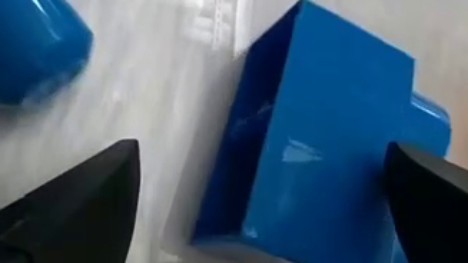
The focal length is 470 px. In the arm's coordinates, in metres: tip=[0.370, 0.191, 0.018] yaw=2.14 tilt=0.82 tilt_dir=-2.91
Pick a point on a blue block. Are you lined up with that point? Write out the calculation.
Blue block: pixel (322, 153)
Spot straight below the gripper: (265, 168)
Error right in the picture ≈ 0.010 m
Error up in the picture ≈ 0.002 m
Picture right, in the arm's axes = (cos(yaw), sin(yaw)) = (cos(2.14), sin(2.14)) = (-0.539, 0.842)
Picture up, in the arm's axes = (-sin(yaw), cos(yaw)) = (-0.842, -0.539)
Move = error right * picture right + error up * picture up = 0.010 * (-0.539, 0.842) + 0.002 * (-0.842, -0.539) = (-0.007, 0.007) m
Target = tip + move = (0.370, 0.191) + (-0.007, 0.007) = (0.363, 0.198) m
Distance to move = sqrt((-0.007)^2 + 0.007^2) = 0.010 m
Lined up (within 0.02 m)? 0.010 < 0.02, so yes
